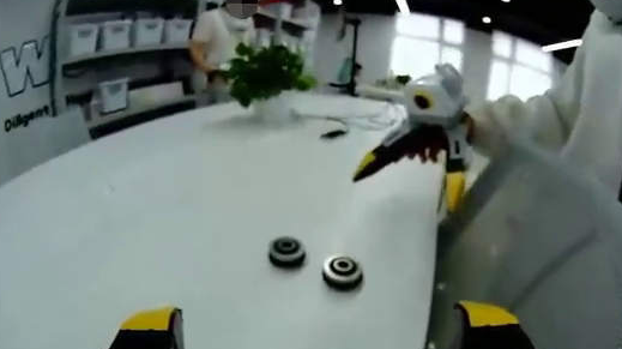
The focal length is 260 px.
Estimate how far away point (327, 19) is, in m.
4.387
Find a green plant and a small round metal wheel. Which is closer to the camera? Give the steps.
Green plant: pixel (266, 71), depth ≈ 79.2 cm
Small round metal wheel: pixel (344, 275), depth ≈ 25.5 cm
Depths: 25.5 < 79.2
Closer: small round metal wheel
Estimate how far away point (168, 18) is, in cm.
191.8
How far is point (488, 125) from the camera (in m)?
0.320
